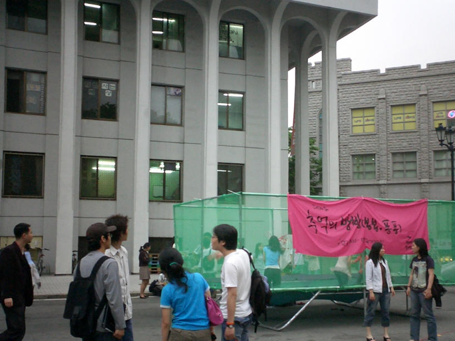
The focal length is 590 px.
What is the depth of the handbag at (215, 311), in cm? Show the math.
Edges: (210, 296), (217, 325)
True span ≈ 26.1 cm
Span in the image = √((217 − 210)² + (325 − 296)²) = 30 px
Depth = focal length × true span / span in the image = 590 × 26.1 / 30 = 513.3 cm
